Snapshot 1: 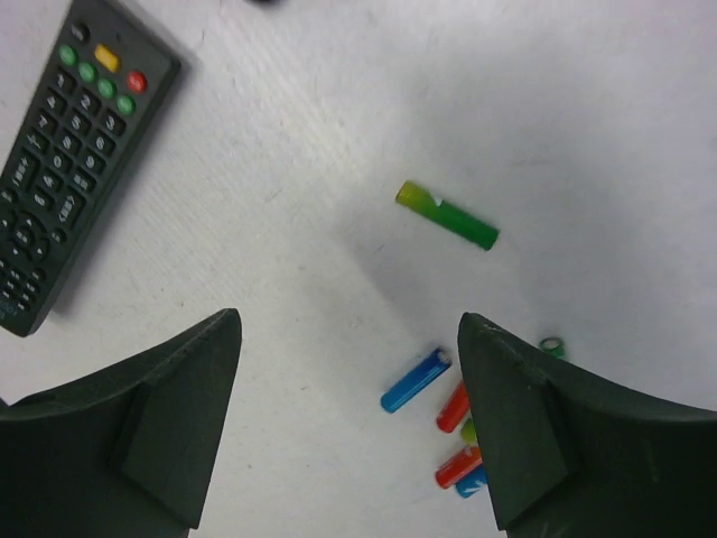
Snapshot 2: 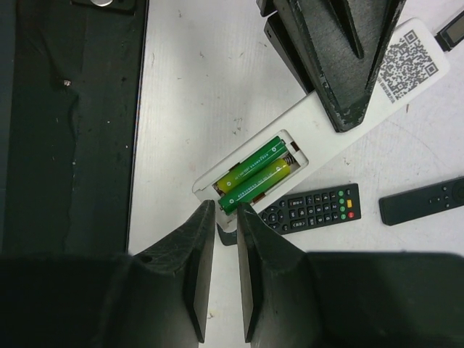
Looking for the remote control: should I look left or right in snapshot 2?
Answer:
right
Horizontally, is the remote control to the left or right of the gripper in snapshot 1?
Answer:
left
